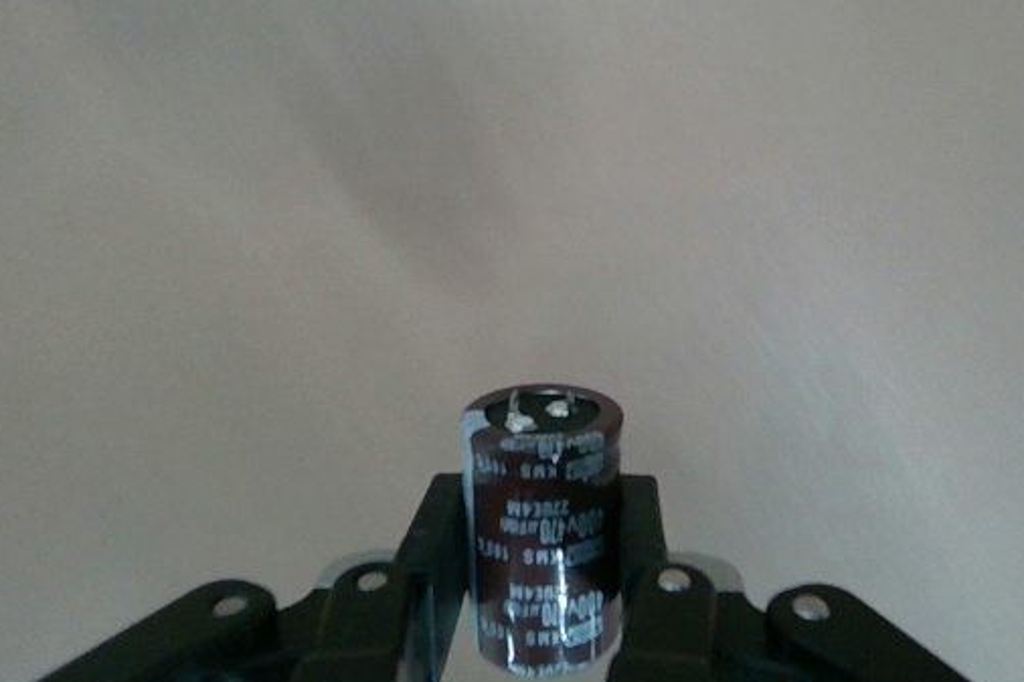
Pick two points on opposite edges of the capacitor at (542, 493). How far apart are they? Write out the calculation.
Physical size ≈ 5.3 cm
Opposite edges: (542, 385), (542, 676)
Size in the image = 676 − 385 = 291 px
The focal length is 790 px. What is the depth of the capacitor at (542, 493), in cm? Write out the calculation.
Distance from the camera = focal length × physical size ÷ size in the image = 790 × 5.3 ÷ 291 = 14.4 cm
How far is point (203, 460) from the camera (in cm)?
27.7
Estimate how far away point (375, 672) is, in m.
0.09
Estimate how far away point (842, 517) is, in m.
0.28
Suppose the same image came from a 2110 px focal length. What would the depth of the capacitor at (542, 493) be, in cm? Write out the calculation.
Distance from the camera = focal length × physical size ÷ size in the image = 2110 × 5.3 ÷ 291 = 38.4 cm
